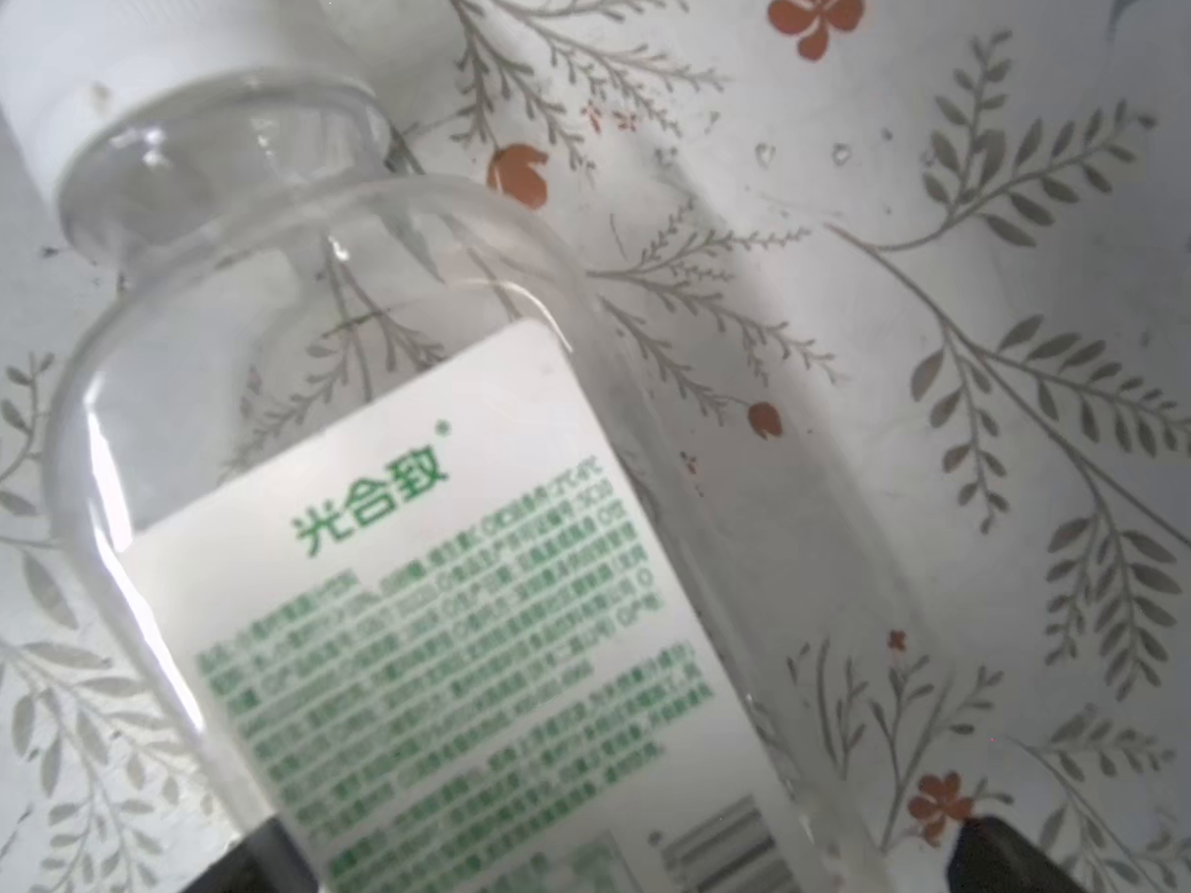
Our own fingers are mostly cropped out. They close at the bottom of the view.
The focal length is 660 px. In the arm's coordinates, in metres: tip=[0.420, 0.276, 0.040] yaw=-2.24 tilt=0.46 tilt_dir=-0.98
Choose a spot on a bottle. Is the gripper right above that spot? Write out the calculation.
Bottle: at (400, 602)
Spot straight below the gripper: (648, 855)
Error right in the image: about -0.031 m
Error up in the image: about 0.038 m
Image right, in the arm's axes = (cos(yaw), sin(yaw)) = (cos(-2.24), sin(-2.24)) = (-0.620, -0.784)
Image up, in the arm's axes = (-sin(yaw), cos(yaw)) = (0.784, -0.620)
Move = error right * image right + error up * image up = -0.031 * (-0.620, -0.784) + 0.038 * (0.784, -0.620) = (0.049, 0.001) m
New position = tip + move = (0.420, 0.276) + (0.049, 0.001) = (0.469, 0.277) m
Distance to move = sqrt(0.049^2 + 0.001^2) = 0.049 m
Lined up (within 0.02 m)? 0.049 >= 0.02, so no
